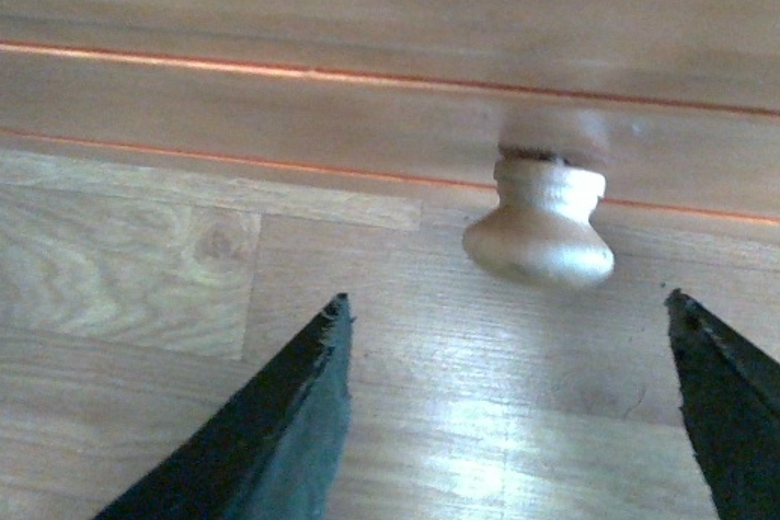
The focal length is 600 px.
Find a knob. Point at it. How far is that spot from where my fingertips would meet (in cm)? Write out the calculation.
Where the fingertips would meet: at (499, 309), depth ~ 10.0 cm
Knob: at (536, 238), depth ~ 9.0 cm
Forward = object depth - fingertip depth = 9.0 - 10.0 = -1.0 cm
Right of the fingertips ~ 0.5 cm
Down from the fingertips ~ -1.3 cm
Total distance = sqrt(forward**2 + right**2 + down**2) = sqrt((-1.0)**2 + 0.5**2 + (-1.3)**2) = 1.7 cm
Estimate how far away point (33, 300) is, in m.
0.46
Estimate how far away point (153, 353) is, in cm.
43.8
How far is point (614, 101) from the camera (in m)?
0.07
